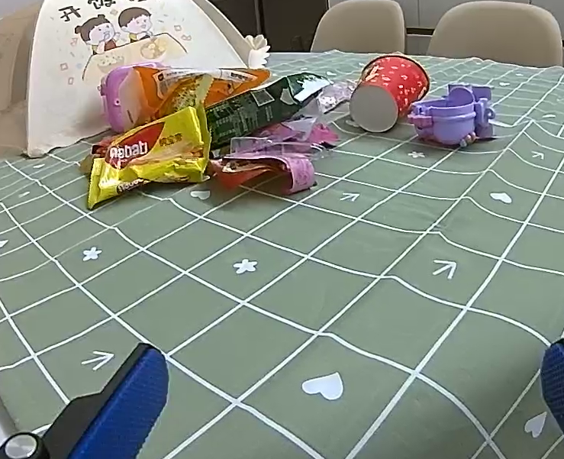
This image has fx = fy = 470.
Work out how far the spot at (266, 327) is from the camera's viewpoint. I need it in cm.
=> 21.3
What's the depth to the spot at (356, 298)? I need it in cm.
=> 22.1
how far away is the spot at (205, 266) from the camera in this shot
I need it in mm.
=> 267
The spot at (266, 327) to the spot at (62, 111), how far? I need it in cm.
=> 52.4
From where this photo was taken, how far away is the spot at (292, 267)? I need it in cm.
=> 25.5
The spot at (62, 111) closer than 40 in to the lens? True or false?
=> true
